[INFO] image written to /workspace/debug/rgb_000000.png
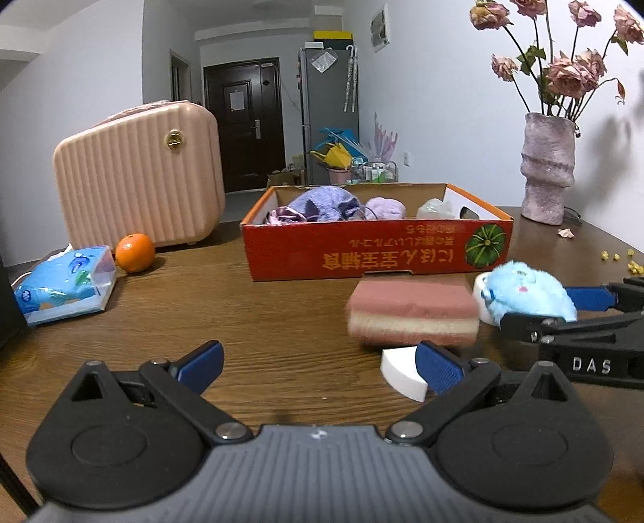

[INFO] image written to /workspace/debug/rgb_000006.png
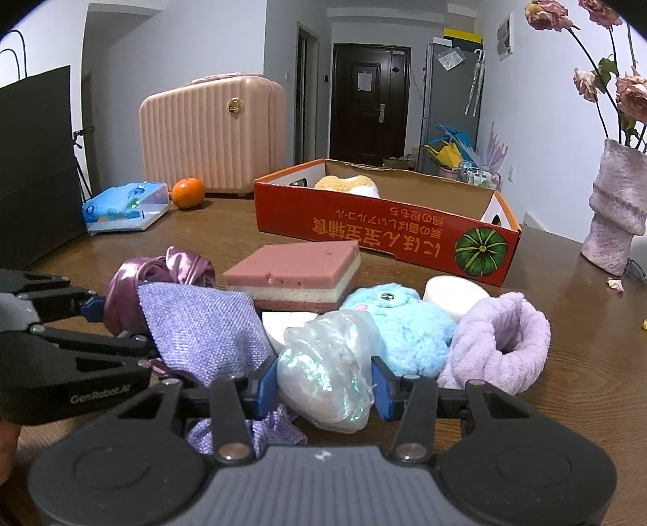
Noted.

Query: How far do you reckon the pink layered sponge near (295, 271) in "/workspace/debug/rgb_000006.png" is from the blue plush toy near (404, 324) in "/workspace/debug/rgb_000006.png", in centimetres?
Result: The pink layered sponge near (295, 271) in "/workspace/debug/rgb_000006.png" and the blue plush toy near (404, 324) in "/workspace/debug/rgb_000006.png" are 9 cm apart.
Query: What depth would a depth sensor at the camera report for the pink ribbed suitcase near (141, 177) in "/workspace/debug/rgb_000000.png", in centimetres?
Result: Measured from the camera, the pink ribbed suitcase near (141, 177) in "/workspace/debug/rgb_000000.png" is 40 cm away.
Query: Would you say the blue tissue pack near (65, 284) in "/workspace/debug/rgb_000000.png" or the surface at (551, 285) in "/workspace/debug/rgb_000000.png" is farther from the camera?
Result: From the camera's viewpoint, the farther of the blue tissue pack near (65, 284) in "/workspace/debug/rgb_000000.png" and the surface at (551, 285) in "/workspace/debug/rgb_000000.png" is the blue tissue pack near (65, 284) in "/workspace/debug/rgb_000000.png".
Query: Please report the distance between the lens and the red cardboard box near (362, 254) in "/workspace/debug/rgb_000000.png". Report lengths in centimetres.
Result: The camera sees the red cardboard box near (362, 254) in "/workspace/debug/rgb_000000.png" at a depth of 34 cm.
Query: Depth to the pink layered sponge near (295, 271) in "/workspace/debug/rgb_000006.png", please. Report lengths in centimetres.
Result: The range from the camera to the pink layered sponge near (295, 271) in "/workspace/debug/rgb_000006.png" is 22 cm.
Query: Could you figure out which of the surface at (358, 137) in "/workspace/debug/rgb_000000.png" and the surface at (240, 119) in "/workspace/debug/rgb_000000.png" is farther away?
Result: Of the surface at (358, 137) in "/workspace/debug/rgb_000000.png" and the surface at (240, 119) in "/workspace/debug/rgb_000000.png", the more remote from the camera is the surface at (240, 119) in "/workspace/debug/rgb_000000.png".
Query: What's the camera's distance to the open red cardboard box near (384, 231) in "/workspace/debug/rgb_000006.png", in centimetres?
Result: The open red cardboard box near (384, 231) in "/workspace/debug/rgb_000006.png" lies at roughly 33 cm from the camera.
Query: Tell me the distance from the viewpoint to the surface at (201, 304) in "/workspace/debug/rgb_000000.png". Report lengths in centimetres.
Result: Seen from the camera, the surface at (201, 304) in "/workspace/debug/rgb_000000.png" lies at a depth of 31 cm.
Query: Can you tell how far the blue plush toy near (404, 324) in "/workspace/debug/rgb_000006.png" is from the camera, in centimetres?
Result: The z-distance from the camera to the blue plush toy near (404, 324) in "/workspace/debug/rgb_000006.png" is 19 cm.
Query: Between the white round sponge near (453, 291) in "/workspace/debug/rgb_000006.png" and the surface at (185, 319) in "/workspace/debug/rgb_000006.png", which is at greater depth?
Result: Measured from the camera, the farther of the white round sponge near (453, 291) in "/workspace/debug/rgb_000006.png" and the surface at (185, 319) in "/workspace/debug/rgb_000006.png" is the white round sponge near (453, 291) in "/workspace/debug/rgb_000006.png".
